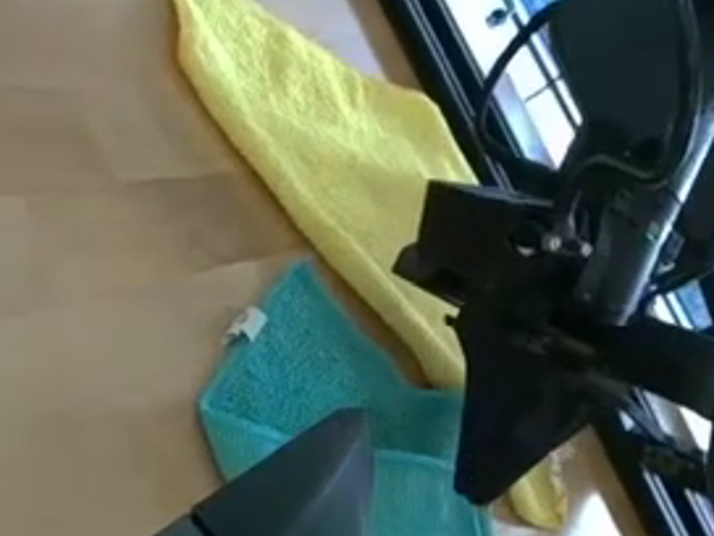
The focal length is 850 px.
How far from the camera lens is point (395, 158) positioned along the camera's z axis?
1.804ft

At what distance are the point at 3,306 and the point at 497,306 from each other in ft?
0.609

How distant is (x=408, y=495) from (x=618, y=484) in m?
0.255

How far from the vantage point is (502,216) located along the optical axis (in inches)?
12.49

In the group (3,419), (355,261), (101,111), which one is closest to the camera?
(3,419)

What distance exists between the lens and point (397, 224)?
1.710ft

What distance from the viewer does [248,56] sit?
501mm

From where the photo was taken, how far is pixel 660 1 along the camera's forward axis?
29.6cm

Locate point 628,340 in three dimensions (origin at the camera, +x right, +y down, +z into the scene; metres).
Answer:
(0.103, 0.027, 0.311)

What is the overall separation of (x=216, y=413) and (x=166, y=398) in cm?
2.3

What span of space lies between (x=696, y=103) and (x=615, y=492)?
1.278 feet

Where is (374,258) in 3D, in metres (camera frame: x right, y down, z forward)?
(0.011, -0.005, 0.480)

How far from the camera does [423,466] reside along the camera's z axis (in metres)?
0.439

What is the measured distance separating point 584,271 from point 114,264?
0.195 meters

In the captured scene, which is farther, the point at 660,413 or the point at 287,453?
the point at 660,413

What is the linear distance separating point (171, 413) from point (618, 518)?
1.211 ft

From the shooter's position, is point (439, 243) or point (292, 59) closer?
point (439, 243)

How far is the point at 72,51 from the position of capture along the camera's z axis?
40.6cm

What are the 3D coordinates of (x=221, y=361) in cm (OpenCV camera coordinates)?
(-5.9, 4.2, 38.7)

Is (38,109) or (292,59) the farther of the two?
(292,59)

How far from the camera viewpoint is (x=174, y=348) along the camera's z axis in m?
0.373

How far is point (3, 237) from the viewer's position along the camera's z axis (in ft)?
1.108

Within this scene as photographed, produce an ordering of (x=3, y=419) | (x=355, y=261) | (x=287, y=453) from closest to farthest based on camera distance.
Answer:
(x=287, y=453) < (x=3, y=419) < (x=355, y=261)
